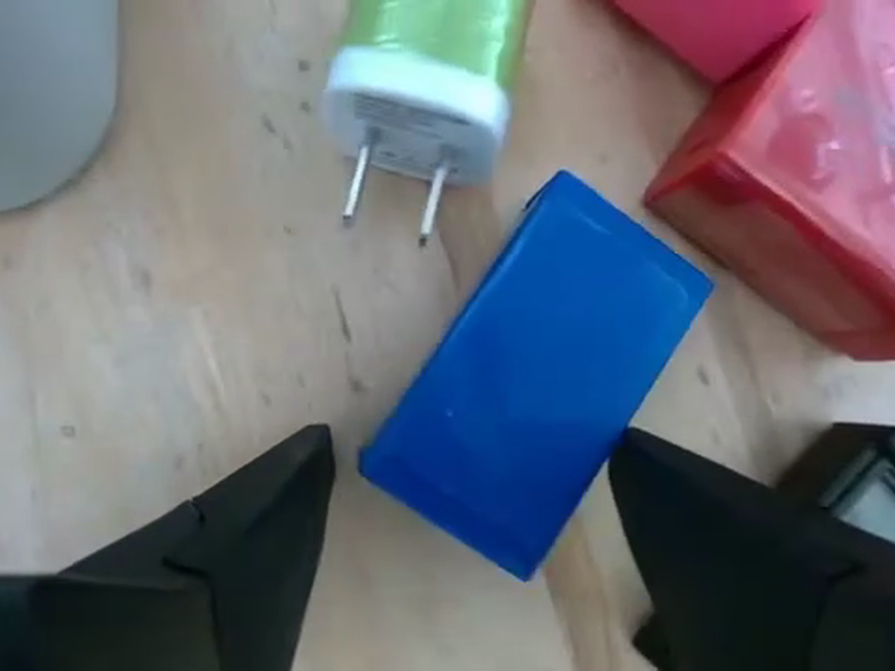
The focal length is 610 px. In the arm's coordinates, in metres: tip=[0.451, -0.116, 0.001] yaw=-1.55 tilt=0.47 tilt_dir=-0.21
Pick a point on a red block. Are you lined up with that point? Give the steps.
Red block: pixel (854, 187)
Going straight down, the gripper lands at: (467, 446)
Offset right in the picture: about 0.057 m
Offset up in the picture: about 0.041 m
Picture right, in the arm's axes = (cos(yaw), sin(yaw)) = (cos(-1.55), sin(-1.55)) = (0.021, -1.000)
Picture up, in the arm's axes = (-sin(yaw), cos(yaw)) = (1.000, 0.021)
Move = offset right * picture right + offset up * picture up = 0.057 * (0.021, -1.000) + 0.041 * (1.000, 0.021) = (0.042, -0.056) m
Goal = tip + move = (0.451, -0.116) + (0.042, -0.056) = (0.493, -0.172) m
Distance to move = sqrt(0.042^2 + (-0.056)^2) = 0.070 m
Lined up (within 0.02 m)? 0.070 >= 0.02, so no
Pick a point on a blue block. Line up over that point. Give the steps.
Blue block: pixel (528, 399)
Going straight down, the gripper lands at: (467, 446)
Offset right in the picture: about 0.006 m
Offset up in the picture: about 0.009 m
Picture right, in the arm's axes = (cos(yaw), sin(yaw)) = (cos(-1.55), sin(-1.55)) = (0.021, -1.000)
Picture up, in the arm's axes = (-sin(yaw), cos(yaw)) = (1.000, 0.021)
Move = offset right * picture right + offset up * picture up = 0.006 * (0.021, -1.000) + 0.009 * (1.000, 0.021) = (0.009, -0.006) m
Goal = tip + move = (0.451, -0.116) + (0.009, -0.006) = (0.460, -0.122) m
Distance to move = sqrt(0.009^2 + (-0.006)^2) = 0.011 m
Lined up before moving (within 0.02 m)? 0.011 < 0.02, so yes
